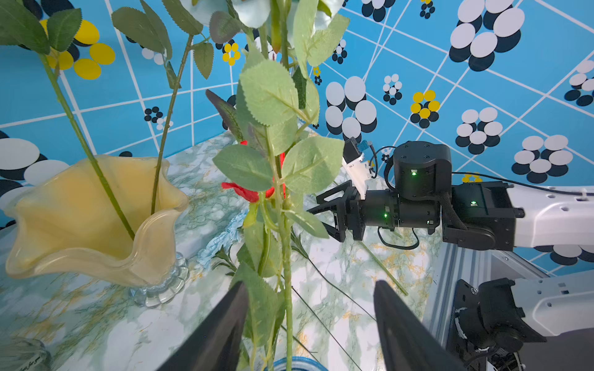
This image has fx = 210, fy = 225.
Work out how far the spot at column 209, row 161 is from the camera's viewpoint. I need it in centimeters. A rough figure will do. Approx. 58 centimeters.
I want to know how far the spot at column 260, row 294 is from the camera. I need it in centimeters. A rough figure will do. Approx. 15 centimeters.
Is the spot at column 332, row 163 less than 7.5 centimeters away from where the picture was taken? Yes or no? No.
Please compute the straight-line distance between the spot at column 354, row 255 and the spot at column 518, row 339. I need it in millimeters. Approx. 287 millimeters.
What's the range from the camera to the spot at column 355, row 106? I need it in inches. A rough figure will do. Approx. 29 inches.
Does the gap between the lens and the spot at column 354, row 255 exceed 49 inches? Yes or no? No.
